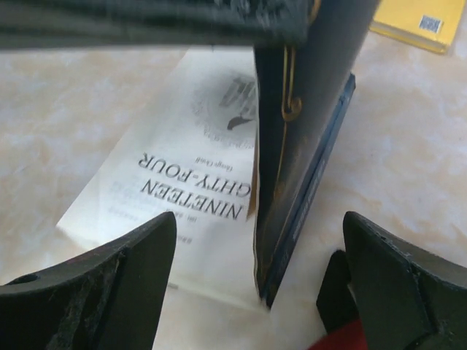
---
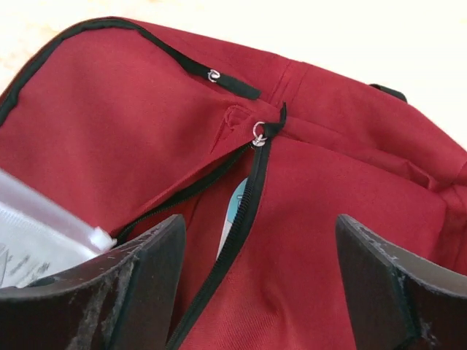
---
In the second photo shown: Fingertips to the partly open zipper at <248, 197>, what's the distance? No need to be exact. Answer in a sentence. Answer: From the fingertips, the distance to the partly open zipper at <248, 197> comes to 16 mm.
